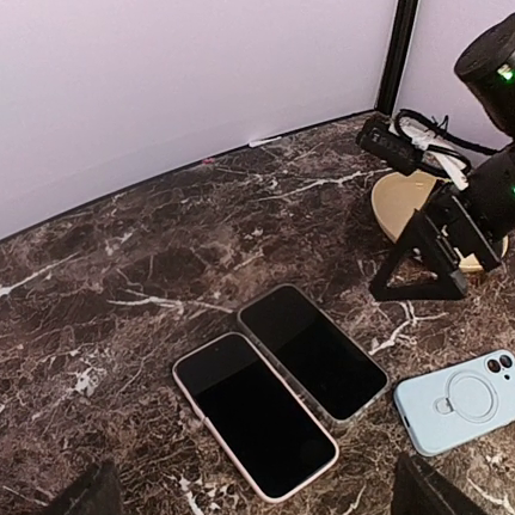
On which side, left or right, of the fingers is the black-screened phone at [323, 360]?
right
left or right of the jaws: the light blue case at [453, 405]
right
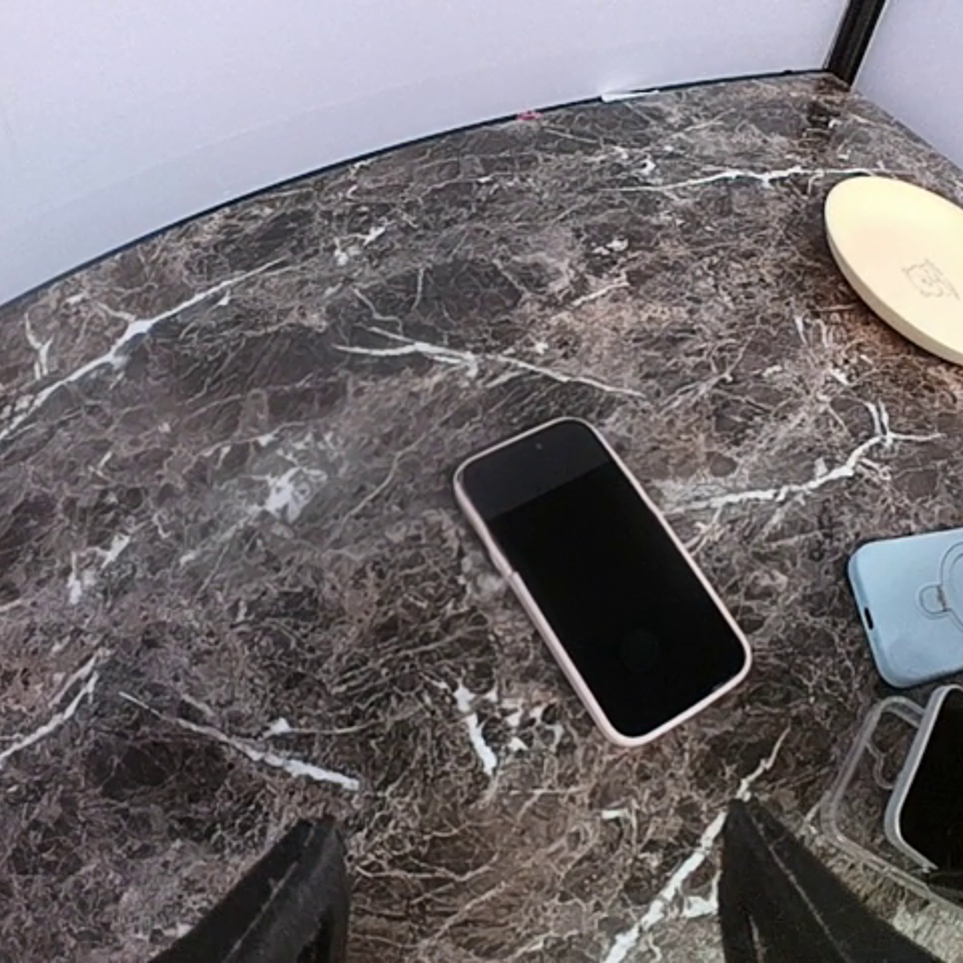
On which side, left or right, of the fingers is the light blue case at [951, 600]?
right
